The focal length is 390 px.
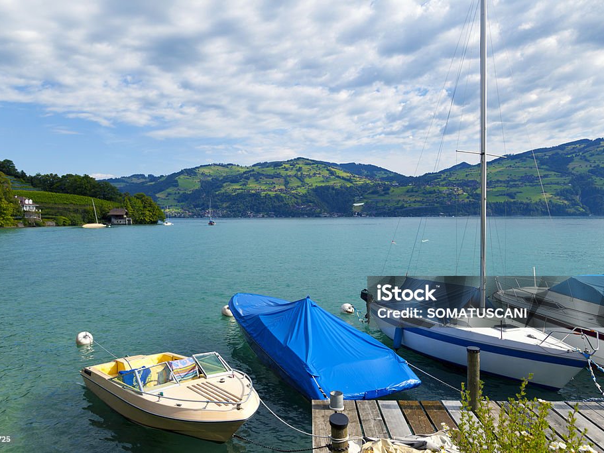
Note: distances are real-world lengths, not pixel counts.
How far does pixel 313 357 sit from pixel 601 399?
810 cm

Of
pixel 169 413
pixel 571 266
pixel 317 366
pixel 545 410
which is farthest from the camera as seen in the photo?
pixel 571 266

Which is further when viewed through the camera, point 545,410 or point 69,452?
point 69,452

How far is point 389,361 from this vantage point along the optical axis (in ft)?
42.1

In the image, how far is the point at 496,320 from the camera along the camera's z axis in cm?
1547

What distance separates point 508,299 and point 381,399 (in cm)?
1117

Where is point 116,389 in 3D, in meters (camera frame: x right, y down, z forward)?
(-5.55, 4.89, 11.49)

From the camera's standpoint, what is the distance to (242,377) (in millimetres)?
11778

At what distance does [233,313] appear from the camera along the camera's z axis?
18720mm

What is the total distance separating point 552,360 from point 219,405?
10.9 m

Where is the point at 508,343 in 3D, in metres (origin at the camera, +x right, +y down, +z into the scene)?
(7.32, 4.16, 13.69)

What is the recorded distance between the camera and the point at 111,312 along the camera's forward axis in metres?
25.5

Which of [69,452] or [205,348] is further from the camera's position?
[205,348]

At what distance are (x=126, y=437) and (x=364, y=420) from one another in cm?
695

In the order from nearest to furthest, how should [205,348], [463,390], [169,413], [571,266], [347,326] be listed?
[463,390], [169,413], [347,326], [205,348], [571,266]

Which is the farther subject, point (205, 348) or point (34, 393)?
point (205, 348)

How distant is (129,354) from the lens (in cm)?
1780

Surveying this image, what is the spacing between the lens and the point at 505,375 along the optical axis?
46.1ft

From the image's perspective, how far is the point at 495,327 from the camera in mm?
14921

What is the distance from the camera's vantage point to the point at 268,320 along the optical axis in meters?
15.7

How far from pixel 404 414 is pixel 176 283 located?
99.2 ft

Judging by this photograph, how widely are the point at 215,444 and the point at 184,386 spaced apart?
1.80 m

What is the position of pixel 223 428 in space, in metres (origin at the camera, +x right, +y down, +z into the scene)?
(-2.03, 5.26, 9.98)
